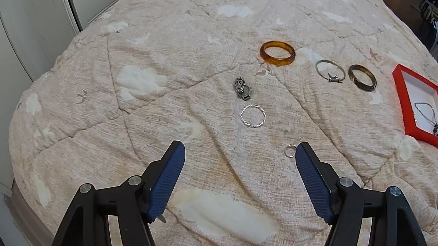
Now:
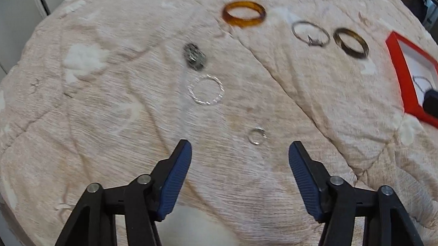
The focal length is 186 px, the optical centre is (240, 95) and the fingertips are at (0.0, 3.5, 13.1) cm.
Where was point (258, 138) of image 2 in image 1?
[291, 153]
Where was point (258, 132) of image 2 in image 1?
[292, 148]
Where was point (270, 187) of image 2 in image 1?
[300, 187]
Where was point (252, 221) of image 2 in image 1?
[288, 212]
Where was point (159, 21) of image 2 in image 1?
[210, 55]
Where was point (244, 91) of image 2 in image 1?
[282, 118]
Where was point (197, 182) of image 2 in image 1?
[249, 183]
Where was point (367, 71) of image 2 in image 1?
[374, 101]
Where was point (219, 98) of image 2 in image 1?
[263, 122]
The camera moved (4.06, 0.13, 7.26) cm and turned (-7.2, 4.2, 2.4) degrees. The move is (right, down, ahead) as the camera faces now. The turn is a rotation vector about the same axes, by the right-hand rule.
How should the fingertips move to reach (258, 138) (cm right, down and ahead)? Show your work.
In image 1: (291, 153)
Lens distortion: too large to triangulate
Depth by eye ≈ 20.0 cm
Right of the camera = (x − centre x) × depth / focal length = (258 − 240) × 20.0 / 186 = 1.9 cm
Down from the camera = (y − centre y) × depth / focal length = (138 − 95) × 20.0 / 186 = 4.6 cm
Offset = (right, down, depth) − fingertips = (1.9, 4.6, 20.0) − (0.0, 3.5, 13.1) = (1.9, 1.1, 6.9) cm
Between the fingers? no
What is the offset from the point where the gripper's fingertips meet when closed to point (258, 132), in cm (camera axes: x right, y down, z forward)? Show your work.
In image 1: (292, 148)
Lens distortion: too large to triangulate
Depth by eye ≈ 20.4 cm
Right of the camera = (x − centre x) × depth / focal length = (258 − 240) × 20.4 / 186 = 2.0 cm
Down from the camera = (y − centre y) × depth / focal length = (132 − 95) × 20.4 / 186 = 4.1 cm
Offset = (right, down, depth) − fingertips = (2.0, 4.1, 20.4) − (0.0, 3.5, 13.1) = (2.0, 0.6, 7.3) cm
Between the fingers? no
